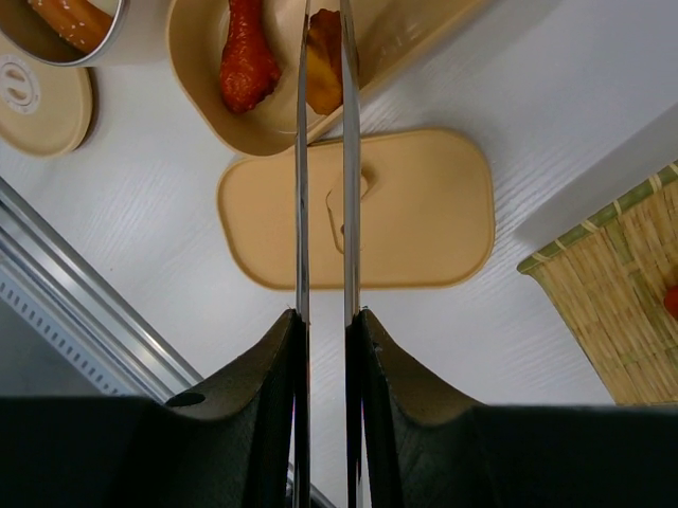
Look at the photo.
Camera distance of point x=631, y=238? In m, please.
0.212 m
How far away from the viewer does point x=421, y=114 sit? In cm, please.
24.0 cm
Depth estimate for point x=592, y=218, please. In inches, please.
8.0 in
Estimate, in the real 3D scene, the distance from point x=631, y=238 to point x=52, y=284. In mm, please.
488 mm
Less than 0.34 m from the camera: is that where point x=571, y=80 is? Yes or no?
yes
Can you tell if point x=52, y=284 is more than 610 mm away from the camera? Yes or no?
no
